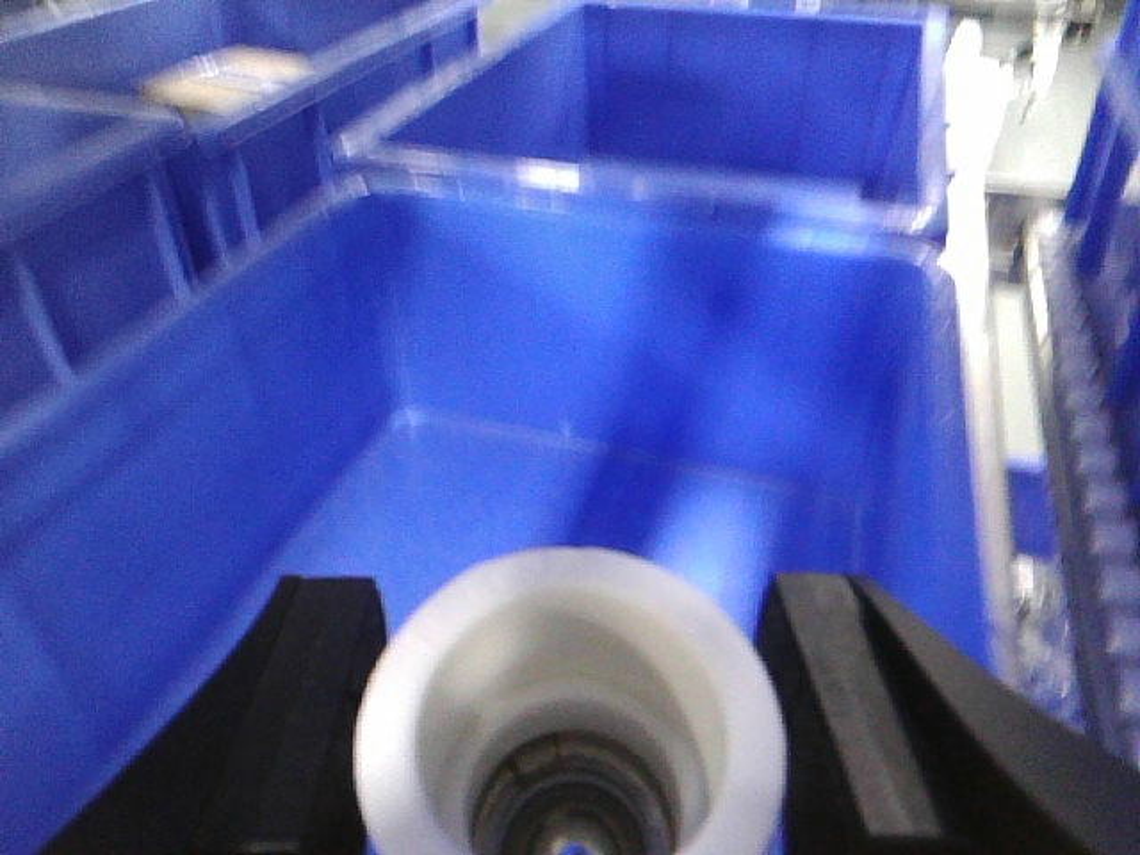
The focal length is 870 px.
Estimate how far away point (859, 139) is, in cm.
82.6
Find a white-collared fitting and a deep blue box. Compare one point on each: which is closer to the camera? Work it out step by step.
White-collared fitting: at (570, 715), depth ≈ 11.4 cm
Deep blue box: at (212, 464), depth ≈ 38.8 cm
Depths: 11.4 < 38.8
Closer: white-collared fitting
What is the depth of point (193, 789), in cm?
7.4
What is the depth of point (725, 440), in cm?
48.8
